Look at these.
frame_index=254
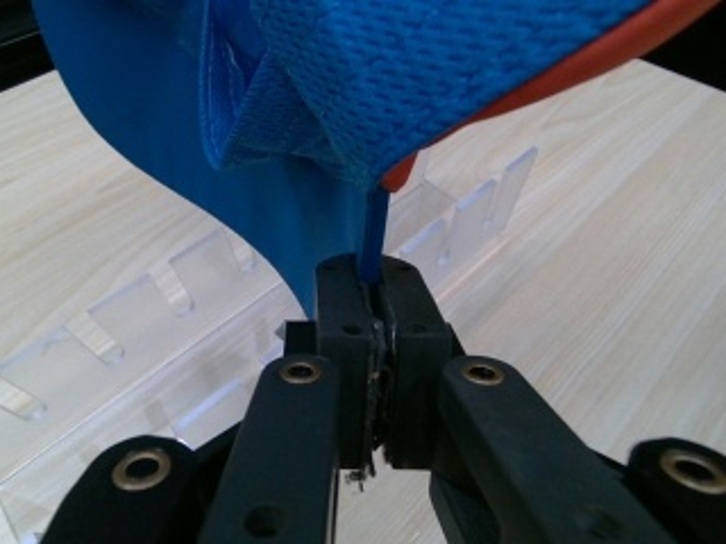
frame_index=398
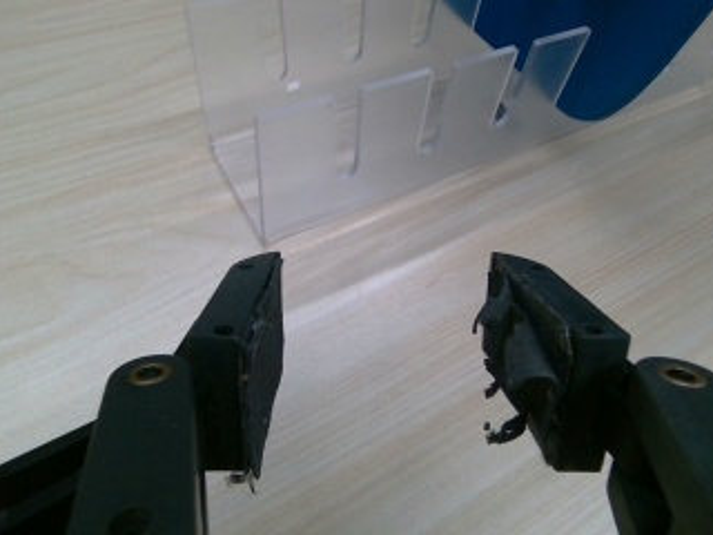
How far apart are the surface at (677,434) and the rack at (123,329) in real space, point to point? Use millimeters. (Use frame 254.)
That's roughly 261 millimeters.
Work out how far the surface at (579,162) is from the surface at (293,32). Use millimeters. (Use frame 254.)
Roughly 335 millimeters in a straight line.
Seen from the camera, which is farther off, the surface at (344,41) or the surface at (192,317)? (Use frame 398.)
It's the surface at (344,41).
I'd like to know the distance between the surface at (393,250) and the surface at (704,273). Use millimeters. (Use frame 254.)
Roughly 183 millimeters in a straight line.
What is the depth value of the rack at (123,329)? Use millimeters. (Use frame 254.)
209 millimeters or so.
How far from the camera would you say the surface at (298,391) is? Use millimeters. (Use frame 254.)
Estimated at 67 millimeters.
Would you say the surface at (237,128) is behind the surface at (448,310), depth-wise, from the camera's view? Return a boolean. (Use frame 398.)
true
